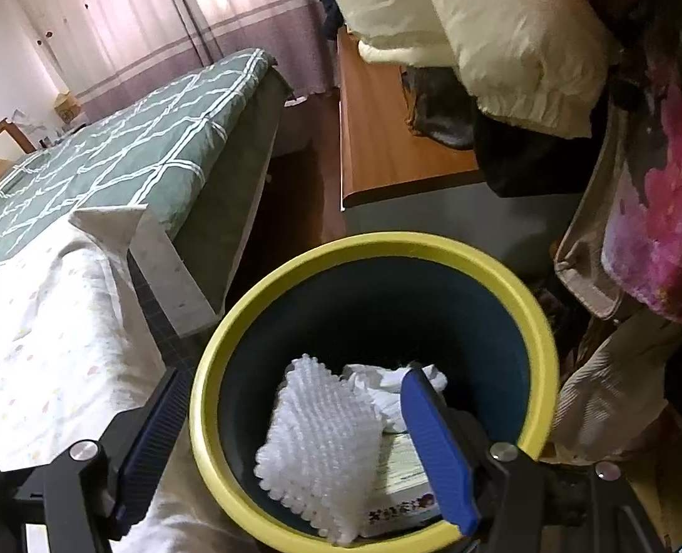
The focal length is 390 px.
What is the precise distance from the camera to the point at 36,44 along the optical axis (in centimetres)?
208.3

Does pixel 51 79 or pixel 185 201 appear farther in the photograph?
pixel 51 79

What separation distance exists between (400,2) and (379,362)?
0.983ft

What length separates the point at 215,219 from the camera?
1026 millimetres

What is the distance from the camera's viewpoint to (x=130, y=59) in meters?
2.322

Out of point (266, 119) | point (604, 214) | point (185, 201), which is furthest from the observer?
point (266, 119)

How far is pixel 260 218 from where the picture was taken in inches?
68.99

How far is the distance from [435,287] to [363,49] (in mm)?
222

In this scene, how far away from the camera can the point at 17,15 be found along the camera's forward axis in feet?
6.023

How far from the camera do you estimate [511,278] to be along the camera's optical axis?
9.29 inches

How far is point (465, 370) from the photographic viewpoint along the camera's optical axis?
0.313m

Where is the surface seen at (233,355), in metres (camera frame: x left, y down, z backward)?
(0.079, 0.059, -0.271)

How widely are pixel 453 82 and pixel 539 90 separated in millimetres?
384

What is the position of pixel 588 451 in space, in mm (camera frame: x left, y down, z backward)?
(-327, 220, -382)

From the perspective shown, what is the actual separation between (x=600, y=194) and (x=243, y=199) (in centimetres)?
115.5

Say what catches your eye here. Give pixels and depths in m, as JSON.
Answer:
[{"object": "bin", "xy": [545, 333], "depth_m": 0.202}]

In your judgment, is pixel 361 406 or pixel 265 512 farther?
pixel 361 406

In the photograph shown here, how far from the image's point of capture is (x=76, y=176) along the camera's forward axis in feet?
4.021
